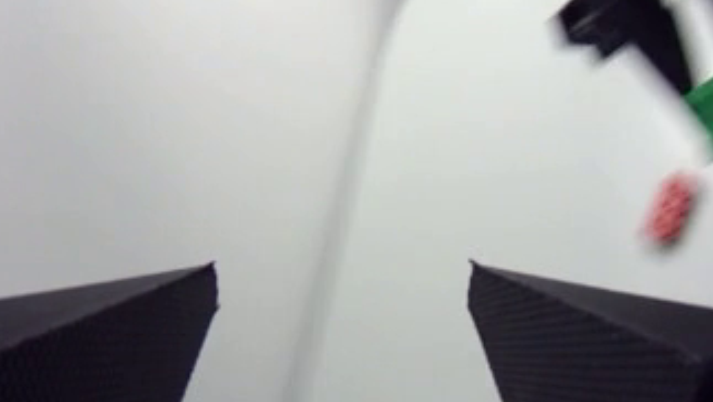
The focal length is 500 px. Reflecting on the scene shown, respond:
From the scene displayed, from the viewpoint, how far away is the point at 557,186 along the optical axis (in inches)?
21.45

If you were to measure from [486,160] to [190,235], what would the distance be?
1.426 feet

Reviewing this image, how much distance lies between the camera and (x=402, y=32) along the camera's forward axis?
3.314 feet

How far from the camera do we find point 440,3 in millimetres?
941

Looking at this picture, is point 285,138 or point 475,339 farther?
point 285,138

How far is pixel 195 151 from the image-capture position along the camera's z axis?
75.3cm

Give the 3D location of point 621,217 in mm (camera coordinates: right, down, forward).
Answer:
(269, 23, 461)

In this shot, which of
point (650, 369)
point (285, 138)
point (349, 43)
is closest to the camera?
point (650, 369)

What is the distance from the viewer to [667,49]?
199 millimetres

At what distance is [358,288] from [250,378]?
215 mm

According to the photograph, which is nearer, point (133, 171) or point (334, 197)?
point (133, 171)

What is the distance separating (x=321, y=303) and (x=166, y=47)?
489 millimetres

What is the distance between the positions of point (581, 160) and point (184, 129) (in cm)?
57.3

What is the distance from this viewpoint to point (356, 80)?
1033 millimetres

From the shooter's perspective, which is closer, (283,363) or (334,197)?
(283,363)

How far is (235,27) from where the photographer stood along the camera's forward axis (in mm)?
861

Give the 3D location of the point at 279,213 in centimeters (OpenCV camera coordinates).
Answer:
(-12.9, 2.1, 83.4)

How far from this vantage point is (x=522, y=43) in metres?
0.696

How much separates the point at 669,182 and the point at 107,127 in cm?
71.6

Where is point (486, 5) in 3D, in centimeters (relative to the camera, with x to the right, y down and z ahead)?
(23.1, -33.6, 81.0)

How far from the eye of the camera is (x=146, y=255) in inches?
25.95

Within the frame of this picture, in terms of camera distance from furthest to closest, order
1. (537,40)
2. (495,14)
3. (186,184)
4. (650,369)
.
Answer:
(495,14), (186,184), (537,40), (650,369)

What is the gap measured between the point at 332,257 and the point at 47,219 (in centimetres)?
45.1
